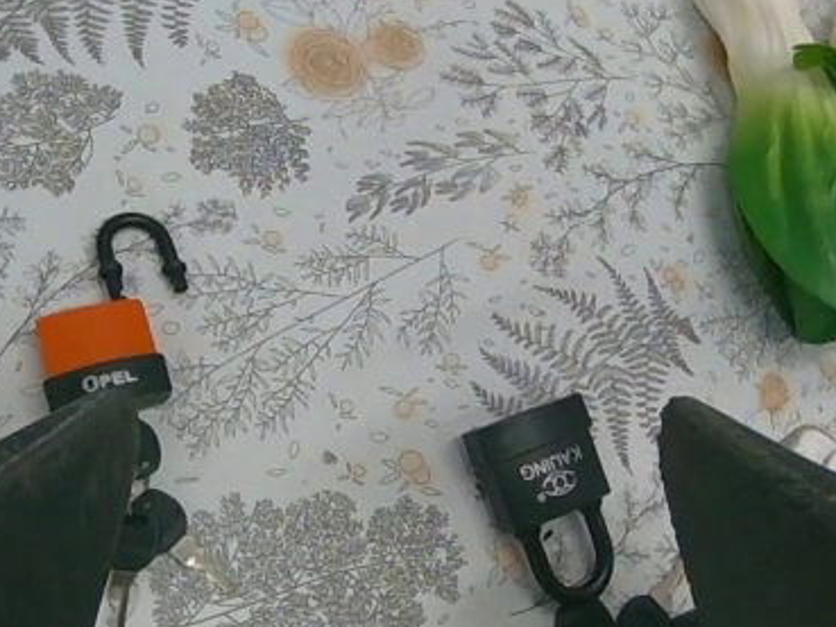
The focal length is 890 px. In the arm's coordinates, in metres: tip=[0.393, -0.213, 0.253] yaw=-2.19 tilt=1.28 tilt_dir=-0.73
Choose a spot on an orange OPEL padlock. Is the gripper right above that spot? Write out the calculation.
Orange OPEL padlock: pixel (105, 358)
Where the gripper would land: (193, 555)
Gap right in the image: about -0.043 m
Gap up in the image: about 0.069 m
Image right, in the arm's axes = (cos(yaw), sin(yaw)) = (cos(-2.19), sin(-2.19)) = (-0.580, -0.814)
Image up, in the arm's axes = (-sin(yaw), cos(yaw)) = (0.814, -0.580)
Move = gap right * image right + gap up * image up = -0.043 * (-0.580, -0.814) + 0.069 * (0.814, -0.580) = (0.081, -0.005) m
Target = tip + move = (0.393, -0.213) + (0.081, -0.005) = (0.474, -0.218) m
Distance to move = sqrt(0.081^2 + (-0.005)^2) = 0.081 m
Lined up (within 0.02 m)? 0.081 >= 0.02, so no
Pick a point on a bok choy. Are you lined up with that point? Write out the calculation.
Bok choy: pixel (819, 175)
Where the gripper would land: (193, 555)
Gap right in the image: about 0.290 m
Gap up in the image: about 0.196 m
Image right, in the arm's axes = (cos(yaw), sin(yaw)) = (cos(-2.19), sin(-2.19)) = (-0.580, -0.814)
Image up, in the arm's axes = (-sin(yaw), cos(yaw)) = (0.814, -0.580)
Move = gap right * image right + gap up * image up = 0.290 * (-0.580, -0.814) + 0.196 * (0.814, -0.580) = (-0.009, -0.350) m
Target = tip + move = (0.393, -0.213) + (-0.009, -0.350) = (0.384, -0.563) m
Distance to move = sqrt((-0.009)^2 + (-0.350)^2) = 0.350 m
Lined up (within 0.02 m)? 0.350 >= 0.02, so no
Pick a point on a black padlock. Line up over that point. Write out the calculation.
Black padlock: pixel (538, 469)
Where the gripper would land: (193, 555)
Gap right in the image: about 0.139 m
Gap up in the image: about 0.040 m
Image right, in the arm's axes = (cos(yaw), sin(yaw)) = (cos(-2.19), sin(-2.19)) = (-0.580, -0.814)
Image up, in the arm's axes = (-sin(yaw), cos(yaw)) = (0.814, -0.580)
Move = gap right * image right + gap up * image up = 0.139 * (-0.580, -0.814) + 0.040 * (0.814, -0.580) = (-0.048, -0.136) m
Target = tip + move = (0.393, -0.213) + (-0.048, -0.136) = (0.345, -0.349) m
Distance to move = sqrt((-0.048)^2 + (-0.136)^2) = 0.144 m
Lined up already (within 0.02 m)? 0.144 >= 0.02, so no
